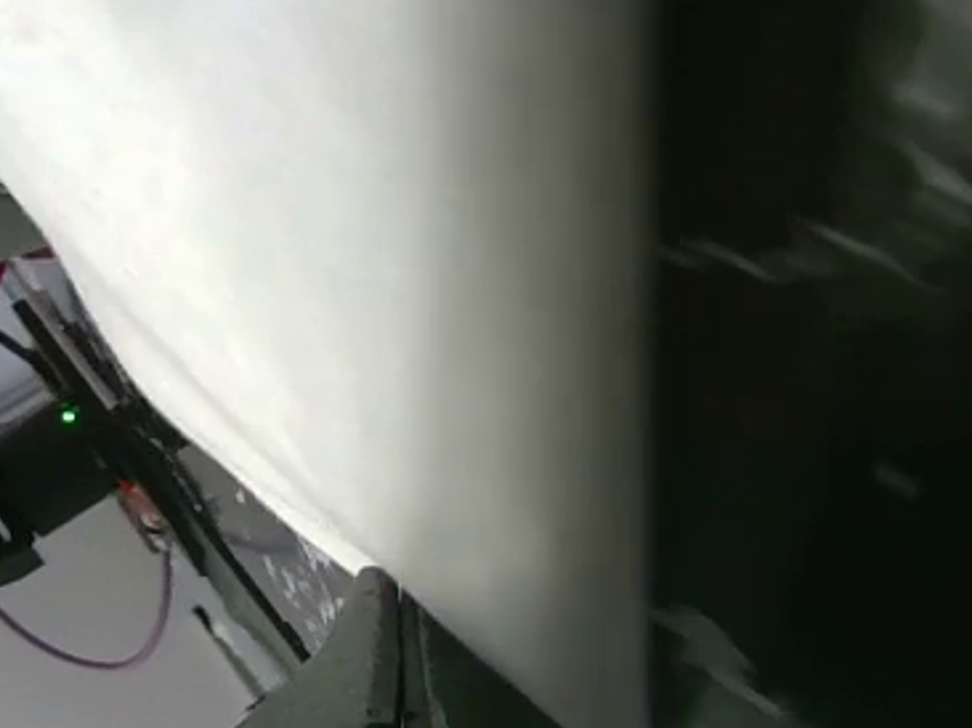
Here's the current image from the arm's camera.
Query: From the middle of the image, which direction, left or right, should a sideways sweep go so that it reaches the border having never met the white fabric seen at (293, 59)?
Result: right
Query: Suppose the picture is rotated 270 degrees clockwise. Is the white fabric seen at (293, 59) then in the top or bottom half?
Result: bottom
